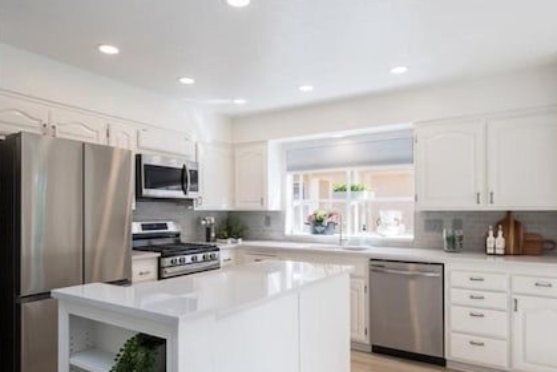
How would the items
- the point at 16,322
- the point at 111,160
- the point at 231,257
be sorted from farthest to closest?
the point at 231,257 → the point at 111,160 → the point at 16,322

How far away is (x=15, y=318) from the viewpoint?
2329 millimetres

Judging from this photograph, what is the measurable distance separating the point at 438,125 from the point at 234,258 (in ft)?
8.32

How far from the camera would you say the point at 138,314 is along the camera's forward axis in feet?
4.23

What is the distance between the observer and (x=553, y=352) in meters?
2.93

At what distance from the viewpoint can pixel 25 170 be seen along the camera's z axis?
2.39m

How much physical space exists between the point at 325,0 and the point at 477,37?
3.98 ft

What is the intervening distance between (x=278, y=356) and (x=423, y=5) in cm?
206

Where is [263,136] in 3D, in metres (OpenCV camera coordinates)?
(-0.19, -0.60, 4.83)

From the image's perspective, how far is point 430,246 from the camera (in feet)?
13.3

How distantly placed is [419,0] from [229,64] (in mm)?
1504

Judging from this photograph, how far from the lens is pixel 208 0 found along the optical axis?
88.1 inches

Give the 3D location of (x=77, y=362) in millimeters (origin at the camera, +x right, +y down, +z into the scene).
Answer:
(-797, 699, 1480)

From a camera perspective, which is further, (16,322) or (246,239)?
(246,239)

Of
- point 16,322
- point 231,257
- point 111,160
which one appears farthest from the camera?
point 231,257

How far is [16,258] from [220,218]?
9.78ft

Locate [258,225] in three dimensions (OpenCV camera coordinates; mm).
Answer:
(-273, 529, 5177)

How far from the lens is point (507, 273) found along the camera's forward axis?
313cm

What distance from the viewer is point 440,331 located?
3.34m

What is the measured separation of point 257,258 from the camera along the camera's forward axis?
4.39 metres

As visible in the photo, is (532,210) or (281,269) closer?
(281,269)

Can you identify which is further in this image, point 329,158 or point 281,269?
point 329,158

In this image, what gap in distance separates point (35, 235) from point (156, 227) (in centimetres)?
176
